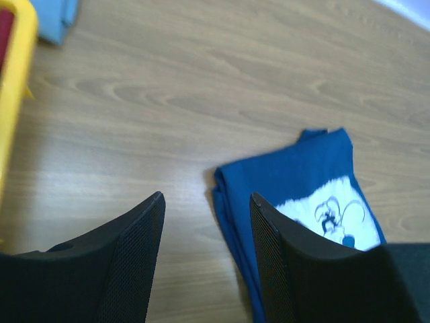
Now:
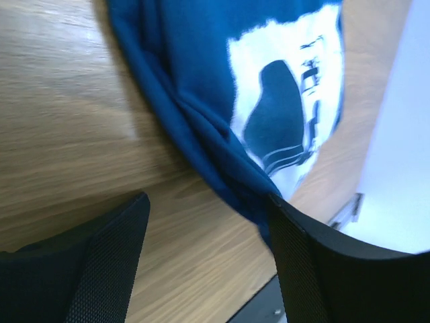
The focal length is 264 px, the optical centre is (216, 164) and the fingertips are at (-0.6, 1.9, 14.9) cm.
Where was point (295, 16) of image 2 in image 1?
[305, 193]
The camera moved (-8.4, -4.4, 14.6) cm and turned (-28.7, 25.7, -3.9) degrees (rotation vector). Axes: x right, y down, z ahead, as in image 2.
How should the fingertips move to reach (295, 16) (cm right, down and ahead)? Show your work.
Match in image 1: (305, 193)
Lens distortion: small
Corrected for the turn = (305, 193) rotated by (28.7, -25.7, 3.9) degrees = (185, 57)
Parallax in x = 185 - 295 = -110 px
Pixels from centre = 185 - 216 = -31 px
Depth = (focal length * move right - pixels from centre * move ahead) / parallax = (264 * (-8.4) - (-31) * 14.6) / (-110) = (-2217.6 - (-452.6)) / (-110) = -1765 / (-110) = 16.0 cm
Right of the camera = (x - centre x) * depth / focal length = (295 - 216) * 16.0 / 264 = 4.8 cm
Down from the camera = (y - centre y) * depth / focal length = (16 - 164) * 16.0 / 264 = -9.0 cm
Offset = (right, down, depth) - fingertips = (4.8, -9.0, 16.0) - (-0.6, 1.9, 14.9) = (5.4, -10.9, 1.1) cm
Between the fingers? no
